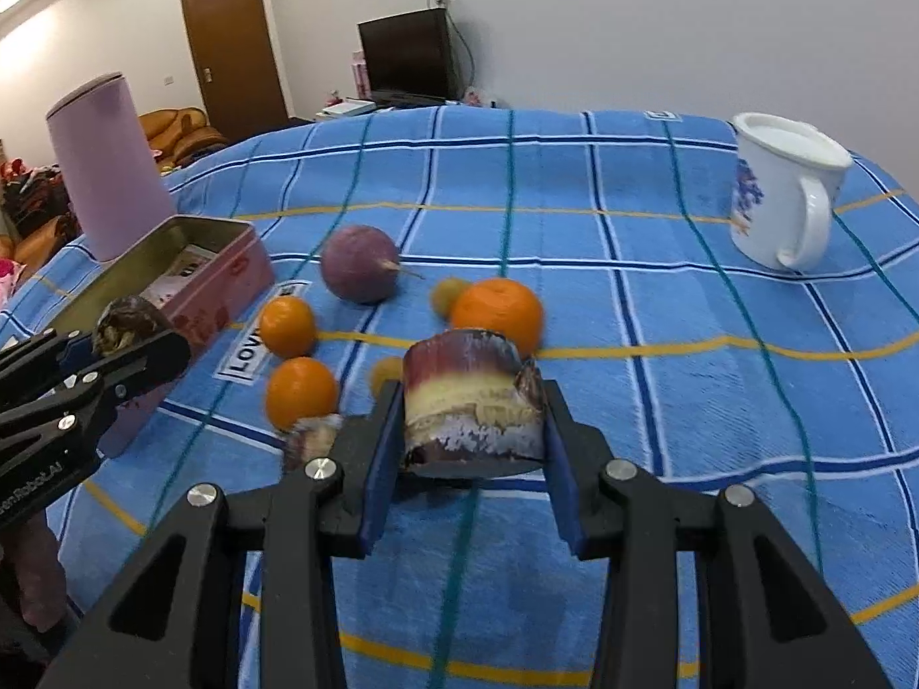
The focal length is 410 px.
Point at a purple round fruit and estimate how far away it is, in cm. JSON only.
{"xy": [361, 256], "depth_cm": 23.6}
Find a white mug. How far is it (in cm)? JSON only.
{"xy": [792, 170], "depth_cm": 19.3}
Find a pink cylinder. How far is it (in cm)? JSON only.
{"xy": [128, 172], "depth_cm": 34.8}
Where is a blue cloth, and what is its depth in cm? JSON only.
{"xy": [673, 382], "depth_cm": 18.0}
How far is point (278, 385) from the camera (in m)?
0.172
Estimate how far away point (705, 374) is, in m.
0.178
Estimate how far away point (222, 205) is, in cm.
42.2
